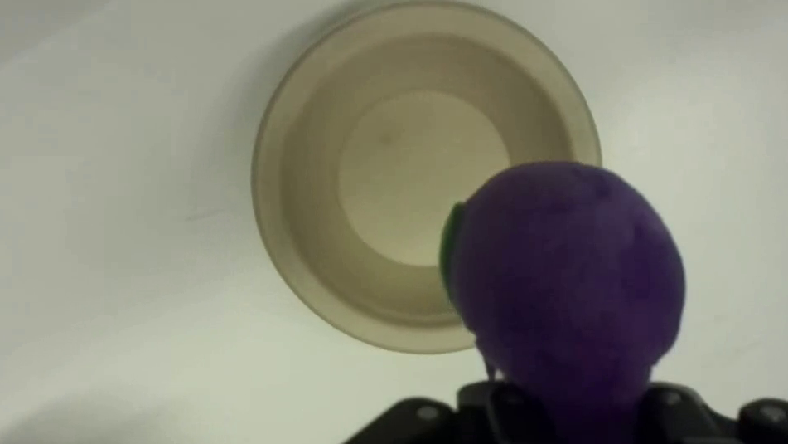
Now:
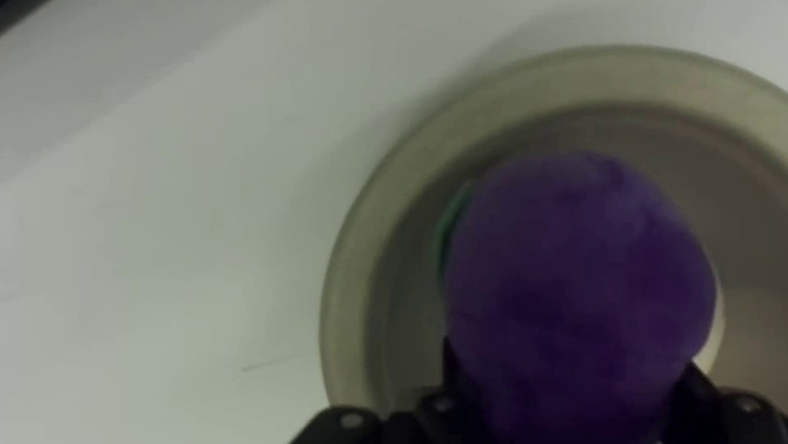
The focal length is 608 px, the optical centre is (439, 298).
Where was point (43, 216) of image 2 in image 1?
[22, 96]
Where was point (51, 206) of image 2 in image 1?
[29, 88]
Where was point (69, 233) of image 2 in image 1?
[44, 110]
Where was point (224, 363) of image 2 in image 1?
[171, 212]
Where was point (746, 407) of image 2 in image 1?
on the gripper
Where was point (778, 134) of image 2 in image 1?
[526, 55]
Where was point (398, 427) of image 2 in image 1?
on the gripper
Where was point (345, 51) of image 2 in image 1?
out of view
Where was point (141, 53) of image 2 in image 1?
out of view
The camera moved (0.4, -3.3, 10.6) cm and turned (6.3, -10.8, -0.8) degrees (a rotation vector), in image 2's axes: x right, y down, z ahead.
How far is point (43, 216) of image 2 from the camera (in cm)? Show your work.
In image 1: (22, 96)
Lens distortion: small
Corrected for the turn = (22, 96) rotated by (-6.3, 10.8, 0.8) degrees = (184, 180)
Parallax in x = 184 − 43 = 141 px
Pixels from centre = 184 − 439 = -255 px
Depth = (focal length × move right − pixels from centre × move ahead) / parallax = (608 × 0.4 − (-255) × 10.6) / 141 = (243.2 − (-2703)) / 141 = 2946.2 / 141 = 20.9 cm
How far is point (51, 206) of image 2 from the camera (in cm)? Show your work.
In image 1: (29, 88)
Lens distortion: small
Corrected for the turn = (29, 88) rotated by (-6.3, 10.8, 0.8) degrees = (190, 173)
Parallax in x = 190 − 51 = 139 px
Pixels from centre = 190 − 439 = -249 px
Depth = (focal length × move right − pixels from centre × move ahead) / parallax = (608 × 0.4 − (-249) × 10.6) / 139 = (243.2 − (-2639.4)) / 139 = 2882.6 / 139 = 20.7 cm
